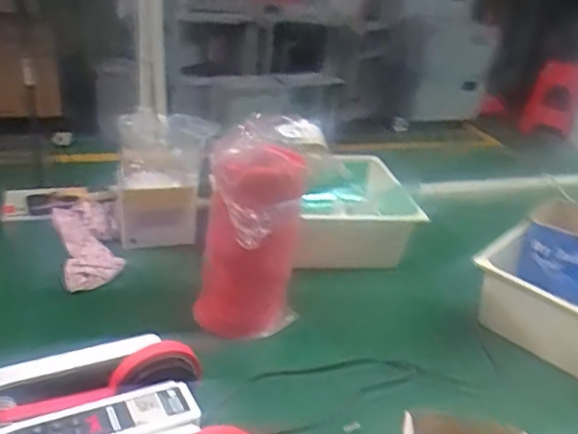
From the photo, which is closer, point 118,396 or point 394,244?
point 118,396

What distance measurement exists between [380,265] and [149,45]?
0.602 metres

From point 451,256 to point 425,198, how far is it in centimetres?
16.1

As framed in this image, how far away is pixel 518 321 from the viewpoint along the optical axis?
0.976 meters

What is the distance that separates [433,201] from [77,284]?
710 millimetres

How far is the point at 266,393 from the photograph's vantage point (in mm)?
805

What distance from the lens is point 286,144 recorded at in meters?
0.781

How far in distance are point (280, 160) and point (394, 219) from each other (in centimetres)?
33.3

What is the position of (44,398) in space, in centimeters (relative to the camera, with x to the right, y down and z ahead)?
(-23.3, 17.3, 58.2)

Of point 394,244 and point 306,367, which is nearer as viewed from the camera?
point 306,367

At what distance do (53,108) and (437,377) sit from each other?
197.3cm

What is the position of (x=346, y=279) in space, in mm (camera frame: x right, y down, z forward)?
(101, 109, 1071)

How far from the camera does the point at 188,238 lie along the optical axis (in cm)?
110.8

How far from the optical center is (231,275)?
86.5 centimetres

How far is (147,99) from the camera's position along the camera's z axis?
4.201ft

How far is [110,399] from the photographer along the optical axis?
581 mm

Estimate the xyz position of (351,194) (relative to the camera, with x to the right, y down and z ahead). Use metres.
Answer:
(0.129, -0.047, 1.266)

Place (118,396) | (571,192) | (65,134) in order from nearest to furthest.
(118,396) < (571,192) < (65,134)

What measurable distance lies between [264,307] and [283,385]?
119mm

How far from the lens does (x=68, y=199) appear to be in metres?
1.151

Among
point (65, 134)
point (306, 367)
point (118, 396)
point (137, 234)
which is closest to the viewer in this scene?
point (118, 396)

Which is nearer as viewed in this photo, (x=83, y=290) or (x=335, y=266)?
(x=83, y=290)

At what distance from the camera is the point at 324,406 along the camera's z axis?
0.786 metres
